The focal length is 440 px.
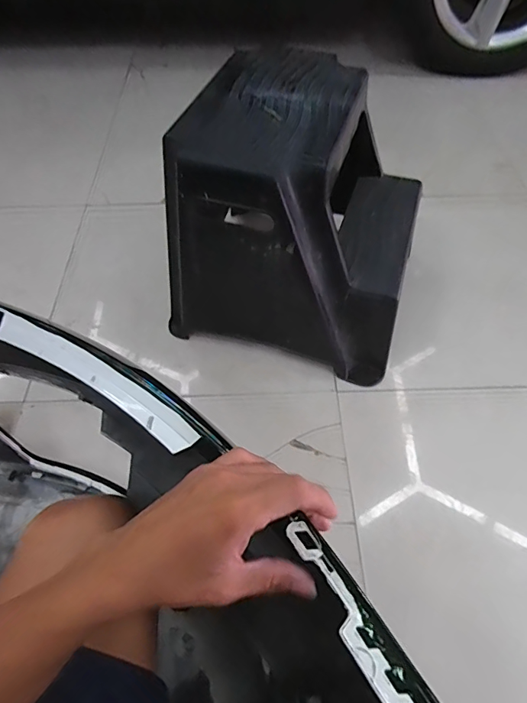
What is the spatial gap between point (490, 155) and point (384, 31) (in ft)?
2.02

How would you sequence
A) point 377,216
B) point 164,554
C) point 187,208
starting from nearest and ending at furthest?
1. point 164,554
2. point 187,208
3. point 377,216

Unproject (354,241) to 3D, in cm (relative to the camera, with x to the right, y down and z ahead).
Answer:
(16.3, -19.8, 80.1)

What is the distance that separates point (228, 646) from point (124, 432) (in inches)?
12.13

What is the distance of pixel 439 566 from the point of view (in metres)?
0.70

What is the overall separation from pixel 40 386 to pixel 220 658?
569mm

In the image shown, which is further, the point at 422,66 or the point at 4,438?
the point at 422,66

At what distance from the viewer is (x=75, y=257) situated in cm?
105.3

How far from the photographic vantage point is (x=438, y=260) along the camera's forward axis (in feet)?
3.50

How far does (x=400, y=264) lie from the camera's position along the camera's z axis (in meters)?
0.78

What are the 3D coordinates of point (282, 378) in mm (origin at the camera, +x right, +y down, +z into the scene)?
(36, 52, 857)

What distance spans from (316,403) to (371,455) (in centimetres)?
13.4

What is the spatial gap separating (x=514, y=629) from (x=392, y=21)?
1700 mm

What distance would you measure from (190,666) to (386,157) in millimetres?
1348

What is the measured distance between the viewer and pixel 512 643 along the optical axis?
2.081 feet

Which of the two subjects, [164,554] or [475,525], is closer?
[164,554]

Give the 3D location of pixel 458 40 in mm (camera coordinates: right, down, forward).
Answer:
(655, -1042, 1491)

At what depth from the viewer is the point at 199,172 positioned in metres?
0.63

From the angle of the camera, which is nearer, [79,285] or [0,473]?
[0,473]

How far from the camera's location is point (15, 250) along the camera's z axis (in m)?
1.05

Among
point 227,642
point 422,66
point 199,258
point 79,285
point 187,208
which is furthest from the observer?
point 422,66

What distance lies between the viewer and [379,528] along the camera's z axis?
2.374ft

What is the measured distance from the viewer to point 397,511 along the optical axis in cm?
73.4
